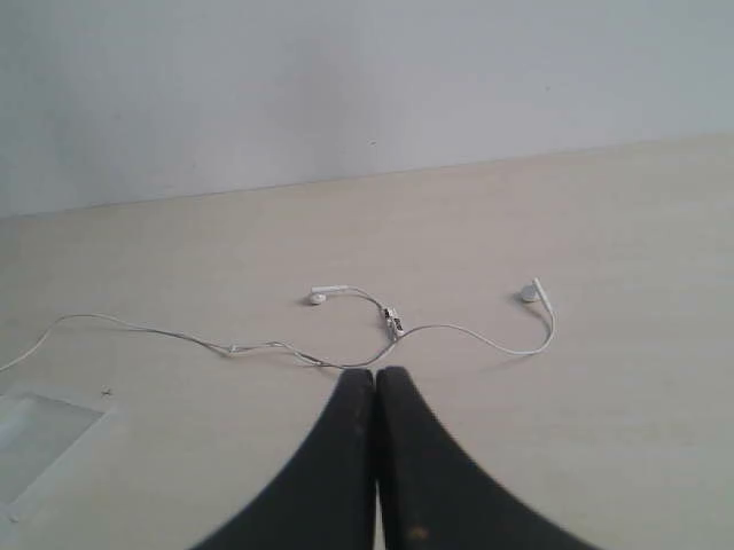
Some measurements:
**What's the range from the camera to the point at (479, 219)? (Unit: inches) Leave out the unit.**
23.9

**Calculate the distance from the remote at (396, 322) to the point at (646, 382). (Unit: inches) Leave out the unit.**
7.5

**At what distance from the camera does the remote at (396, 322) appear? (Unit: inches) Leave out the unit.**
18.8

